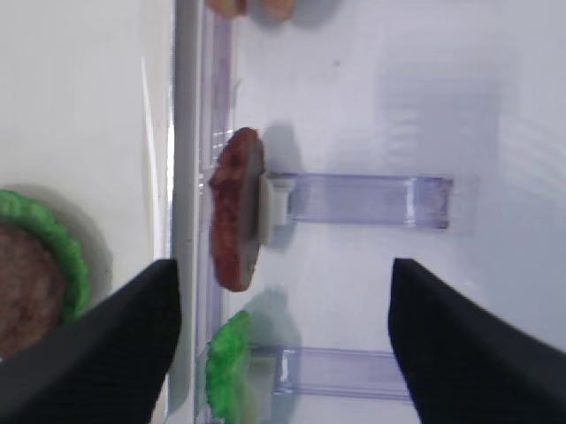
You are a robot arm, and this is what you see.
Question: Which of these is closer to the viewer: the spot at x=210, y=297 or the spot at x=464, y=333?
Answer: The spot at x=464, y=333.

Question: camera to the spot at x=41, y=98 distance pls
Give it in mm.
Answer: 299 mm.

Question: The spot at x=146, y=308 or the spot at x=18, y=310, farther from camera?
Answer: The spot at x=18, y=310.

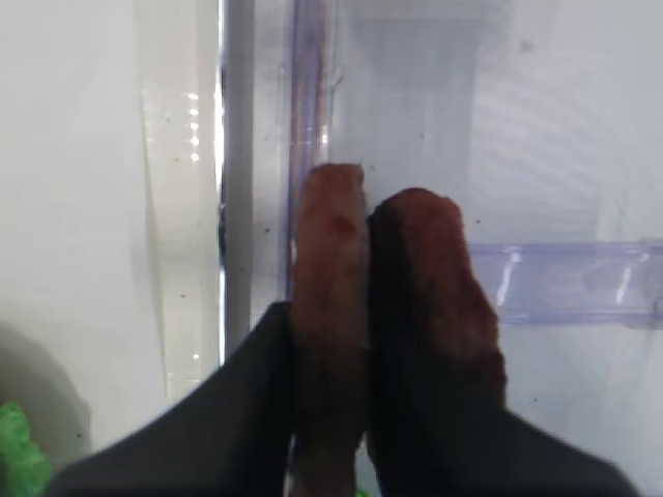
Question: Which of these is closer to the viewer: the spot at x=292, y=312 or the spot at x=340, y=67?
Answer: The spot at x=292, y=312.

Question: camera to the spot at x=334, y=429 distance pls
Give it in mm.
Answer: 100 mm.

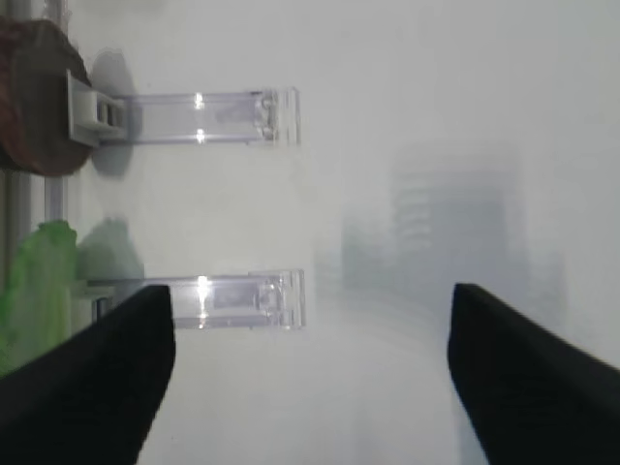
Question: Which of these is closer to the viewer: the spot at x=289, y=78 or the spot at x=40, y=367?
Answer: The spot at x=40, y=367.

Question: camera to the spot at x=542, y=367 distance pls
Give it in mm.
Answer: 80 mm.

